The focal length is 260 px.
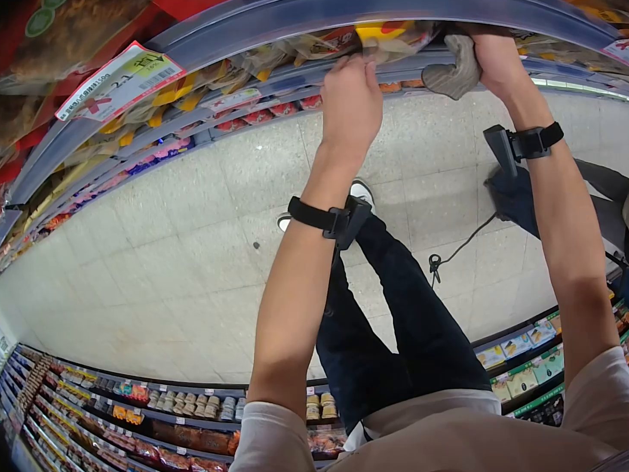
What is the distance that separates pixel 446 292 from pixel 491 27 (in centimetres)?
146.5

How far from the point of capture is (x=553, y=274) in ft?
0.757

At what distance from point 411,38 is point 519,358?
2.116 metres

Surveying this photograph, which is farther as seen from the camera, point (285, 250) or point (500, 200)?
point (500, 200)

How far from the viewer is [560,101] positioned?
30.74 inches

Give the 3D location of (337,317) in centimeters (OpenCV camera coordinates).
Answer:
(5.6, 21.0, 65.8)

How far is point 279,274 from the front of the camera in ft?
0.967

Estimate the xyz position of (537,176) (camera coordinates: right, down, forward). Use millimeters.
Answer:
(266, -72, 228)

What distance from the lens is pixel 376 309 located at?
143.3 cm

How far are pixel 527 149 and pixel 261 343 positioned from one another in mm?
392

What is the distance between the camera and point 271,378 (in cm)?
25.6

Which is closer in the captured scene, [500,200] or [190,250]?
[500,200]

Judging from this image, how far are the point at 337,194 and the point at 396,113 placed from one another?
0.908 m

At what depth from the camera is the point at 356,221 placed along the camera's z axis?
1.114ft

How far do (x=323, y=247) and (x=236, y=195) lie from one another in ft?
3.187

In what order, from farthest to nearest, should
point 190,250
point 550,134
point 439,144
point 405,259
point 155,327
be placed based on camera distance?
1. point 155,327
2. point 190,250
3. point 439,144
4. point 405,259
5. point 550,134

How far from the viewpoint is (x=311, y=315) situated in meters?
0.301

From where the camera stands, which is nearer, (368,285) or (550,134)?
(550,134)

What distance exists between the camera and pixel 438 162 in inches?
42.70

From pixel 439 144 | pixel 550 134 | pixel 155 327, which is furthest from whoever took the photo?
pixel 155 327

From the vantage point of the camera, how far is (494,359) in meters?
1.347

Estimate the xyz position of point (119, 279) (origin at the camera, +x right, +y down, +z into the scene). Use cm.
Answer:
(-135.3, 30.3, 143.2)

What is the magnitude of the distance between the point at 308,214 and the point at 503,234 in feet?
4.540
